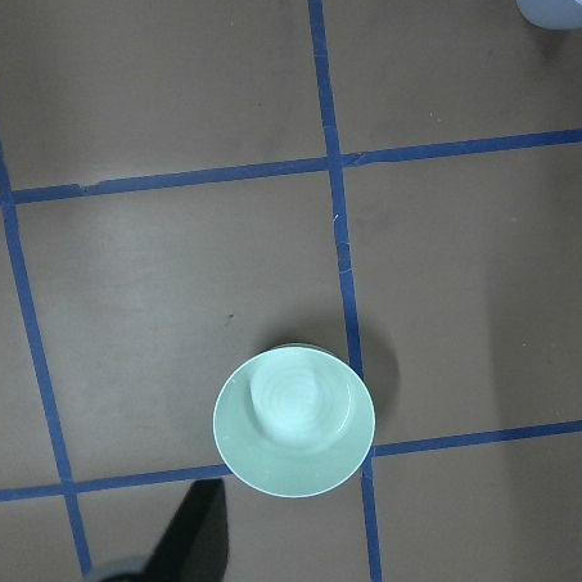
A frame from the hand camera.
Query: From the jaws, how far left or right is the mint-green bowl located at <294, 418>?
Result: Roughly 66 mm left for the mint-green bowl located at <294, 418>.
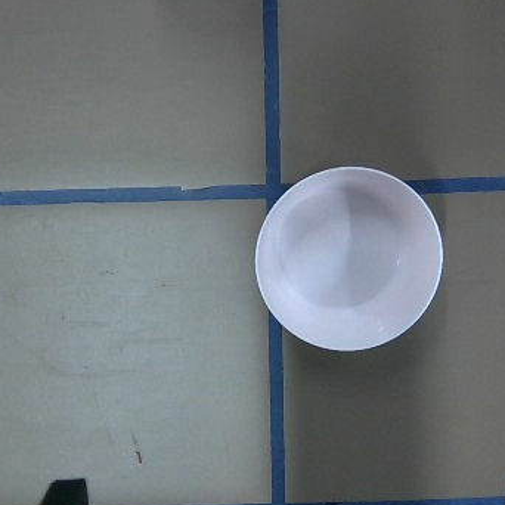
Query: From the jaws, how far left or right is the pale pink bowl located at <347, 257>?
Result: Roughly 63 mm right for the pale pink bowl located at <347, 257>.
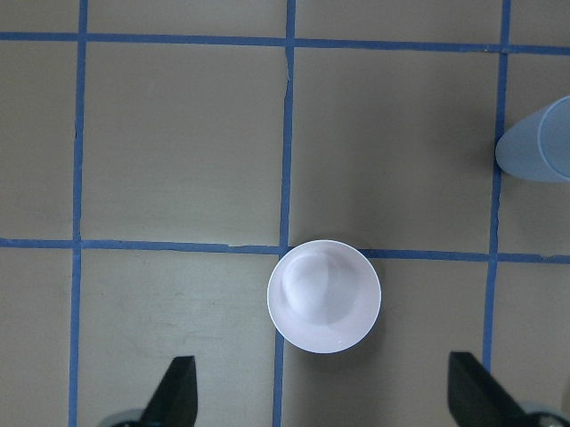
Query: From the jaws, how far left or right is the pink bowl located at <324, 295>?
Result: Roughly 30 mm right for the pink bowl.
